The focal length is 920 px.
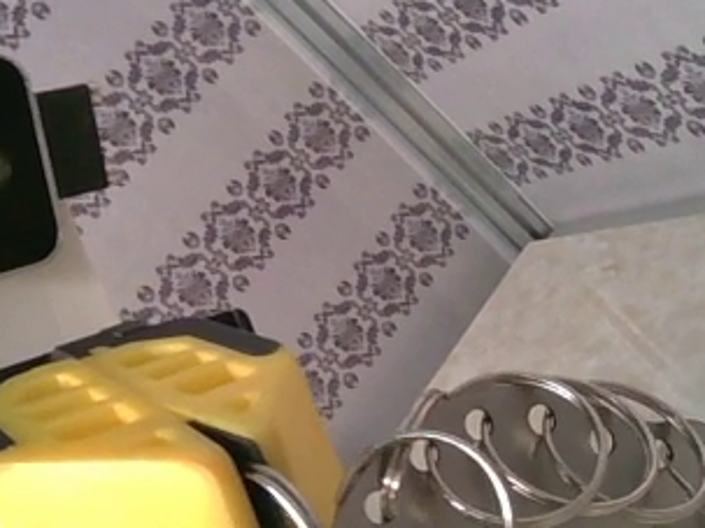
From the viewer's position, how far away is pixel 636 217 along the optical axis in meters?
0.747

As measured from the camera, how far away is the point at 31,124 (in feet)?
0.588

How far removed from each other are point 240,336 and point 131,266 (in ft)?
2.002

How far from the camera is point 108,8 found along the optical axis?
2.467 feet

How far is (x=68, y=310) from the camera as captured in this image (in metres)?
0.188

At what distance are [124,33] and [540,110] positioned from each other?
345mm

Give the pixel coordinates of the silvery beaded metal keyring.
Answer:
(589, 517)

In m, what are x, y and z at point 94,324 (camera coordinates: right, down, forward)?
(-0.055, 0.013, 0.191)

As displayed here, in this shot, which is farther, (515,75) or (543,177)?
(543,177)

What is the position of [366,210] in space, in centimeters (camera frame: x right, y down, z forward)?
(1.1, -4.8, 83.5)

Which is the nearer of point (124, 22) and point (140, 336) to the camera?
point (140, 336)

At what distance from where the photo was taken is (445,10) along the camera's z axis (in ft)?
2.355

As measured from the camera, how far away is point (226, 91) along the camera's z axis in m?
0.790

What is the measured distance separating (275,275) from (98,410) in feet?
2.187

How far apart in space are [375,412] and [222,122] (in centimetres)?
28.8

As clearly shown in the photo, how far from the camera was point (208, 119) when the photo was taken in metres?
0.781

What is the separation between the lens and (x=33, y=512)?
11.3 cm

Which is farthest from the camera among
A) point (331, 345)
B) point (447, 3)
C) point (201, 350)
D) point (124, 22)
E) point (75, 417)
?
point (331, 345)
